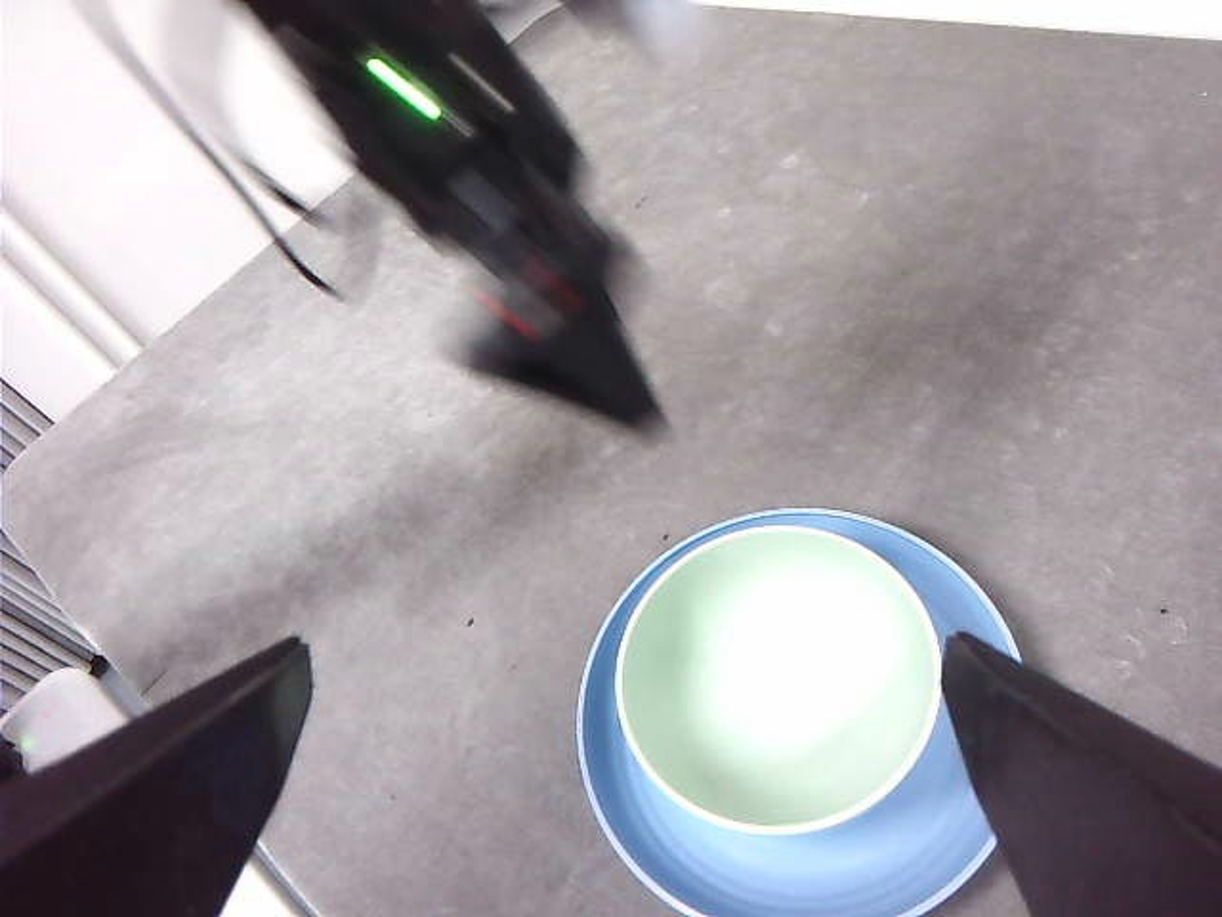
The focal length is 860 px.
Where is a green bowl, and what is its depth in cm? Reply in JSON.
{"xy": [778, 696], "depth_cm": 40.8}
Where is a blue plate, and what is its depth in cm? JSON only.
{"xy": [898, 858], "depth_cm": 35.3}
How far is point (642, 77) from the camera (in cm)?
81.9
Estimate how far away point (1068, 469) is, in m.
0.443
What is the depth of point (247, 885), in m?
0.438
